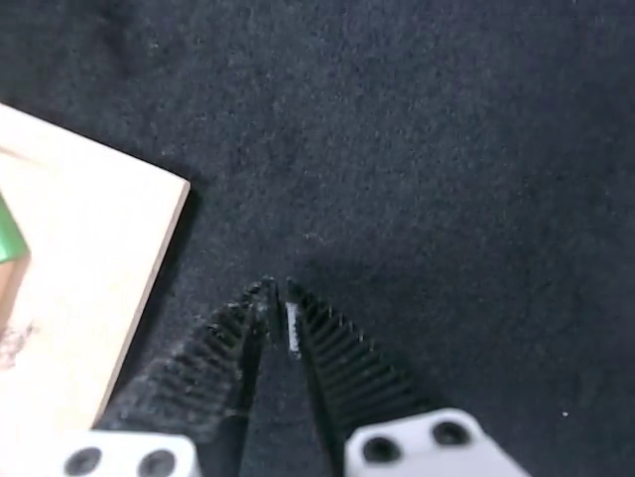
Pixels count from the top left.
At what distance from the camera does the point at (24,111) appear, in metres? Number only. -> 0.126
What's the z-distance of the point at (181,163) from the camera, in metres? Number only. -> 0.131
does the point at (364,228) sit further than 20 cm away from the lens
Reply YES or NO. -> NO.
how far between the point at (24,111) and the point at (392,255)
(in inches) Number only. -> 4.5
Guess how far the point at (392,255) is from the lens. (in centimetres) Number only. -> 13.9
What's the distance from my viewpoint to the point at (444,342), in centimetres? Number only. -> 14.4
